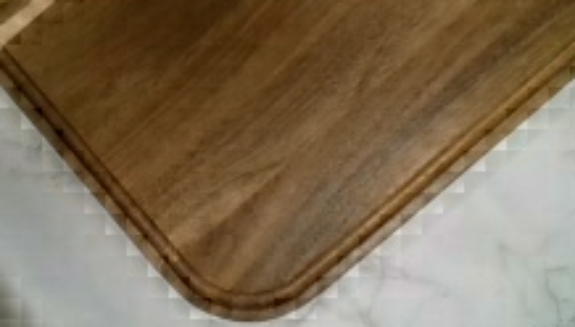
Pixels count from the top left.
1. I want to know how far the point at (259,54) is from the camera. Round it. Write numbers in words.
forty-five centimetres
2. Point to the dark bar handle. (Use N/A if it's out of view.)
N/A
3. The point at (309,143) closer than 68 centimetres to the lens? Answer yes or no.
yes
